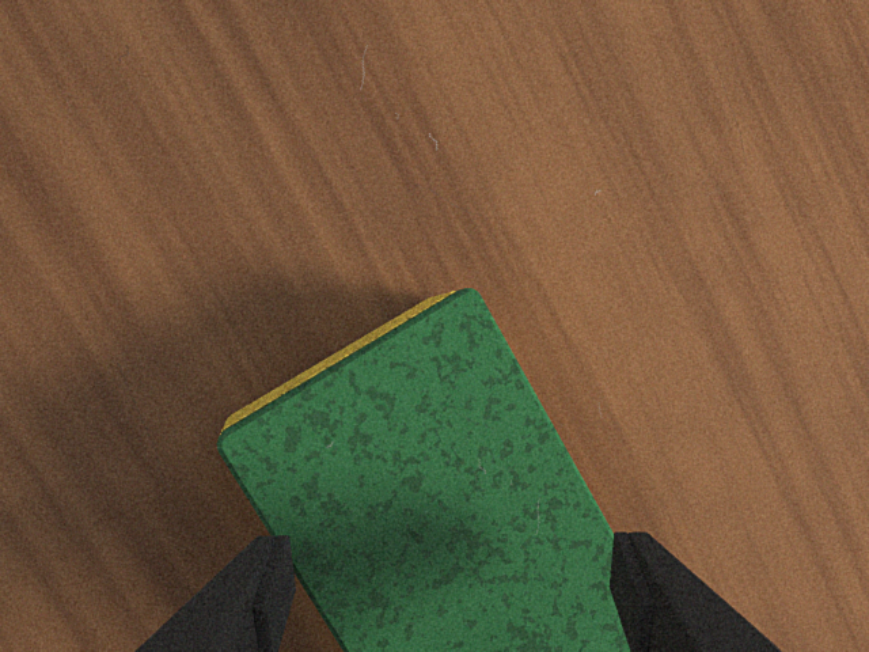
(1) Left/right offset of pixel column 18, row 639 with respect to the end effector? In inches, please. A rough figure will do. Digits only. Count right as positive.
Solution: -4
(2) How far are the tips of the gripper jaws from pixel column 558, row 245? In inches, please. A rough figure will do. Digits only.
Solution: 3
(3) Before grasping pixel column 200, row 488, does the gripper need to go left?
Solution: yes
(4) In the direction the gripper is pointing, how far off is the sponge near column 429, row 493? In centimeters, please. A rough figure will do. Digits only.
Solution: 1
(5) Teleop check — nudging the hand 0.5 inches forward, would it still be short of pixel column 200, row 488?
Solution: yes
